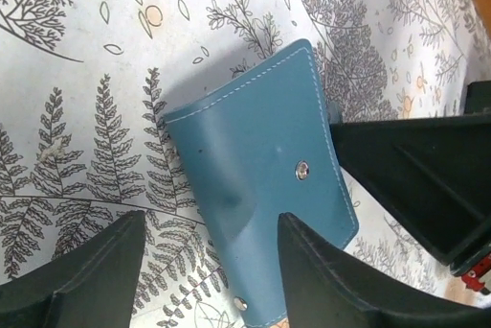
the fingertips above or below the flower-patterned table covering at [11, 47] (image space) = below
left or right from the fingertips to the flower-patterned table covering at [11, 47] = left
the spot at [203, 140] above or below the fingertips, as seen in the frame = above
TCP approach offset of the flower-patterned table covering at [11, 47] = 2.3 centimetres
